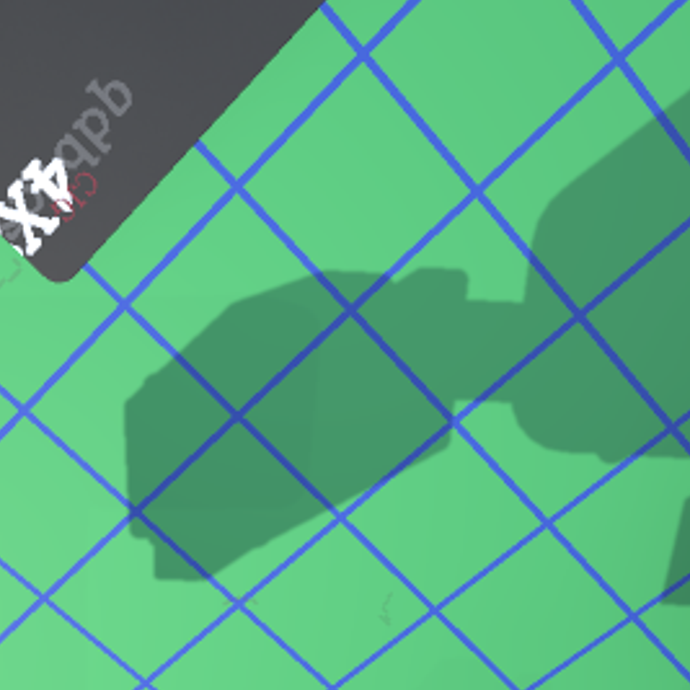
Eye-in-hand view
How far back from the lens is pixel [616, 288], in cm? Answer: Pixel [616, 288] appears at a camera distance of 12.0 cm.
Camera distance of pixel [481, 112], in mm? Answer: Looking through the camera, pixel [481, 112] is about 114 mm away.
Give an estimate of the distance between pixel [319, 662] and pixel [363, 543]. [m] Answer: Pixel [363, 543] lies at a distance from pixel [319, 662] of about 0.027 m.
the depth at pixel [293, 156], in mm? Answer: The estimated depth of pixel [293, 156] from the camera is 113 mm.
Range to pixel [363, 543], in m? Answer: The distance from the camera to pixel [363, 543] is 0.126 m.
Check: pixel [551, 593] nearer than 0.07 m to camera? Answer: no
